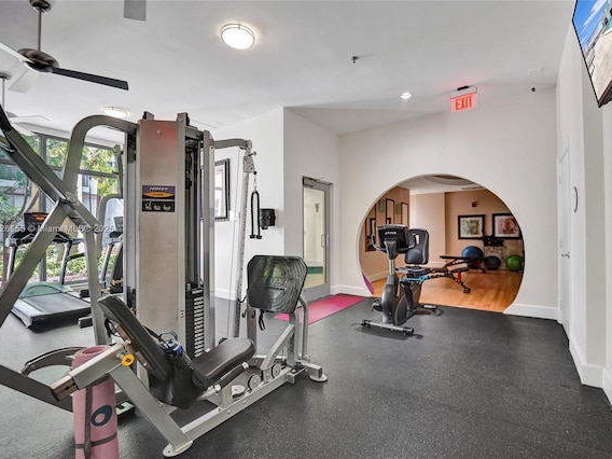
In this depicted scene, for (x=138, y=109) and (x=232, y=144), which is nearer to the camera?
(x=232, y=144)

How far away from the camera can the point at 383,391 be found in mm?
2283

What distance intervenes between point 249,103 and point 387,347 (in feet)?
12.4

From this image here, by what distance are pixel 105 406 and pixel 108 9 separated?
290cm

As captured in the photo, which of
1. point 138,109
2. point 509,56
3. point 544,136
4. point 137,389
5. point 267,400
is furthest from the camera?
point 138,109

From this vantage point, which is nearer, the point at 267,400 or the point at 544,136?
the point at 267,400

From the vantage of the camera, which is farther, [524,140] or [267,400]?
[524,140]

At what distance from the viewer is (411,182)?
8.18 metres

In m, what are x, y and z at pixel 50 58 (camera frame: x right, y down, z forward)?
(-2.00, -1.34, 2.52)

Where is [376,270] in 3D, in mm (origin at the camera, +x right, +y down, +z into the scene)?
(1760, 1027, 7505)

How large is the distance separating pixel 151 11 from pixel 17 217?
4460 mm

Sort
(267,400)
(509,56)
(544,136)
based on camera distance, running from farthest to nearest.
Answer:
(544,136) → (509,56) → (267,400)

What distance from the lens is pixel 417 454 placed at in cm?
164

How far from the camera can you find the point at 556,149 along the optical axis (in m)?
3.81

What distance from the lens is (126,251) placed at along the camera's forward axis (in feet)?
7.37

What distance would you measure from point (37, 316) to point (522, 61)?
642 centimetres

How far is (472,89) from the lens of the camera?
3877mm

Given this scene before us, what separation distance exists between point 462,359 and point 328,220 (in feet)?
11.0

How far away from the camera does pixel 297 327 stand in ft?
8.18

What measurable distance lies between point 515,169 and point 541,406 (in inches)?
126

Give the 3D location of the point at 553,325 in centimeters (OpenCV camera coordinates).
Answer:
(303, 118, 360)

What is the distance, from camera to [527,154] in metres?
4.02

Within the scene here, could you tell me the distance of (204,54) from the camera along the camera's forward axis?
325 centimetres
